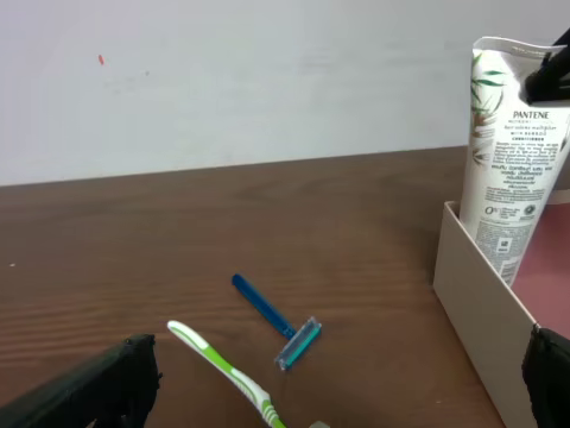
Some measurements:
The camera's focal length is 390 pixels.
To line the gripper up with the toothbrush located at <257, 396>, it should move 51 millimetres to the left and 151 millimetres down.
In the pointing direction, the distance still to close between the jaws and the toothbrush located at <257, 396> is 107 millimetres.
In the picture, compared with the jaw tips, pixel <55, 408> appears lower.
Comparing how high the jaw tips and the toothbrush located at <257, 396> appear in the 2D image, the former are higher.
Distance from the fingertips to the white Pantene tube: 198 millimetres.
